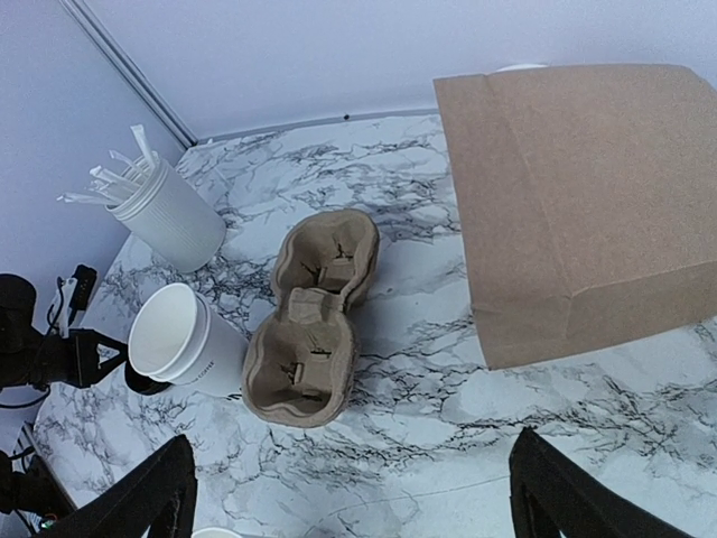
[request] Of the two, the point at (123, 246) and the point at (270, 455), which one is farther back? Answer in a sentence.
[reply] The point at (123, 246) is farther.
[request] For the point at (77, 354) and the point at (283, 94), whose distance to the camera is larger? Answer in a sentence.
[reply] The point at (283, 94) is further.
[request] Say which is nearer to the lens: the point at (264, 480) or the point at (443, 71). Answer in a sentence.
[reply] It looks like the point at (264, 480) is nearer.
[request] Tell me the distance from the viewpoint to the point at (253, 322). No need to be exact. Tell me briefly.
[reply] 435 millimeters.
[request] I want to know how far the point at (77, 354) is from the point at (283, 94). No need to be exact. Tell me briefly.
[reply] Approximately 527 millimeters.
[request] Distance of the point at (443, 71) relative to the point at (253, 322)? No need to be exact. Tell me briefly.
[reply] roughly 417 millimeters
